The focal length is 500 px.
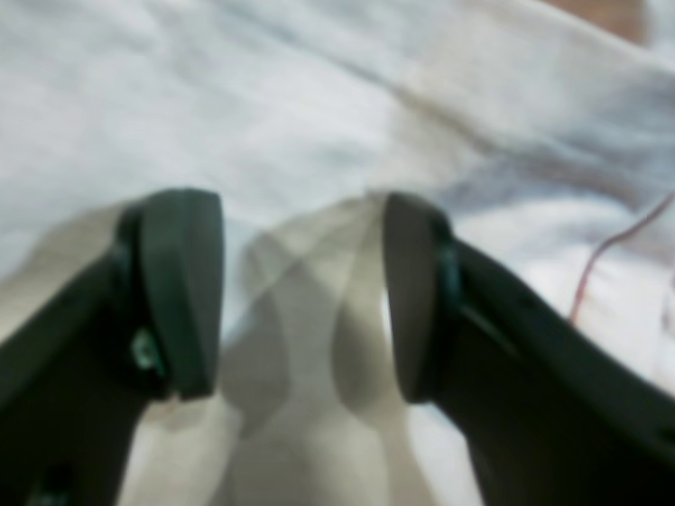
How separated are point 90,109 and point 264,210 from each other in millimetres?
47

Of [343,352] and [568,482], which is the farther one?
[343,352]

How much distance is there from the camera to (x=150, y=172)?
11.8 centimetres

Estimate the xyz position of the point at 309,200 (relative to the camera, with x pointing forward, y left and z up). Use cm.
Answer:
(12.4, 0.7, 1.3)

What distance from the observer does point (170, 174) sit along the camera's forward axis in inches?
4.66

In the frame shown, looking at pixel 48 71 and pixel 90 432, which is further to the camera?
pixel 48 71

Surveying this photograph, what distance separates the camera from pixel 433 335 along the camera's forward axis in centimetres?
8.5

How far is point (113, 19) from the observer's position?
0.109m

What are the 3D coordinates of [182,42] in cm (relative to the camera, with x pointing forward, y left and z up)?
(11.3, 3.6, 4.8)

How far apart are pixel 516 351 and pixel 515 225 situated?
0.059m

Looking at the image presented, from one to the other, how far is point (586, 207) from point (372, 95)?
5.8cm

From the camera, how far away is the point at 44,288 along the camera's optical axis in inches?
4.66

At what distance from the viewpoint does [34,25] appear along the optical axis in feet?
0.353

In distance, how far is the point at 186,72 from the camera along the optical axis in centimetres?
11.5

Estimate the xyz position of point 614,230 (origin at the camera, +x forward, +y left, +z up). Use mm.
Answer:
(126, -68, 5)

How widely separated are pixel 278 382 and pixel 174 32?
0.088 m

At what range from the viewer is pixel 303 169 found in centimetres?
12.2

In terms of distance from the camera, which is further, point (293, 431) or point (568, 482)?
point (293, 431)

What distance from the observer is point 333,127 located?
120 mm

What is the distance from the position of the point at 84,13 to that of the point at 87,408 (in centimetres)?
8.7

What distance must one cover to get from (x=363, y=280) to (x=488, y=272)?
4.6 centimetres
